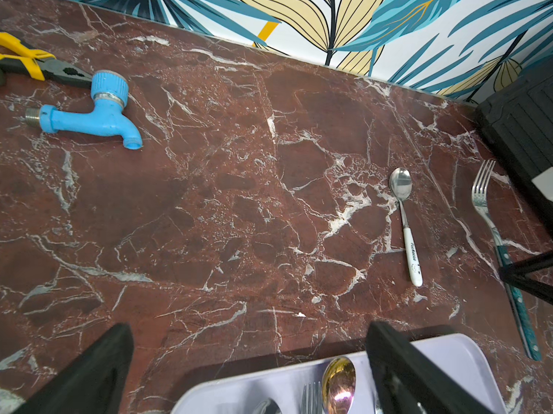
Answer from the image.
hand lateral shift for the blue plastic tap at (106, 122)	Left: 0.156 m.
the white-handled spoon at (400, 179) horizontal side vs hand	Right.
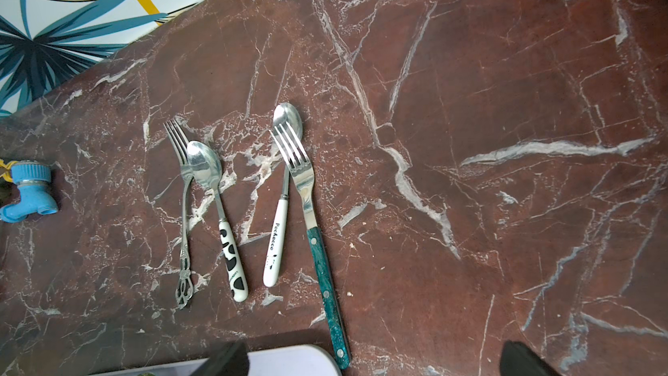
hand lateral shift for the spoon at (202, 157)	Left: 0.193 m.
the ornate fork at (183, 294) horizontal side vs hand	Left.
